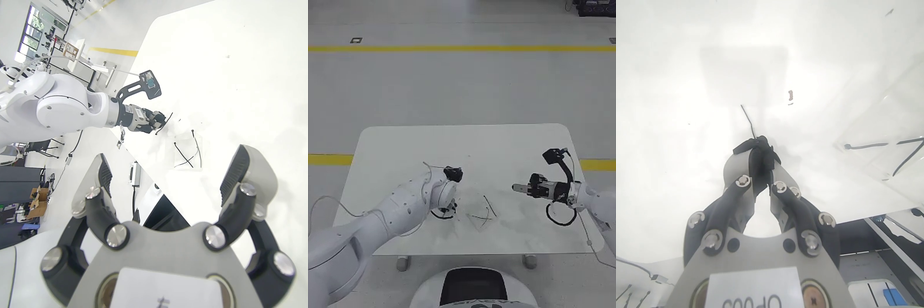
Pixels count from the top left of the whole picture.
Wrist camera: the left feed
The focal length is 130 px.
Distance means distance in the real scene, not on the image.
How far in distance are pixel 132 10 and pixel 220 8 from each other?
3293mm

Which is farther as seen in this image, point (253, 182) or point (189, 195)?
point (189, 195)

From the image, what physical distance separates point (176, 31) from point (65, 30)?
6952 mm

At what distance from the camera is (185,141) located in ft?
1.204

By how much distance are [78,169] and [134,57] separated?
8.137 ft

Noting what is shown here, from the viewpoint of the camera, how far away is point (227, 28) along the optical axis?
31.5 cm

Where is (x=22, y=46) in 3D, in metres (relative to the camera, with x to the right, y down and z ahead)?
(-4.317, -3.583, 4.537)

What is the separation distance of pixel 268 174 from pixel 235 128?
0.245 meters

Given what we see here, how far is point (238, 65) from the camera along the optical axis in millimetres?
283

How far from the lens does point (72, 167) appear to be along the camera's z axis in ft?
10.916

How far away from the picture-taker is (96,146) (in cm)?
259.2

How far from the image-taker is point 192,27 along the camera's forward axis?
404mm

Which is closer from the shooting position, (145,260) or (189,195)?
(145,260)

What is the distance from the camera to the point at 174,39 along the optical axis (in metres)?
0.462

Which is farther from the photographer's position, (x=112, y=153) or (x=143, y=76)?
(x=112, y=153)

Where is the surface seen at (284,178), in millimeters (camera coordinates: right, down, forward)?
(229, 42, 206)

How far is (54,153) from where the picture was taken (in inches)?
176.41
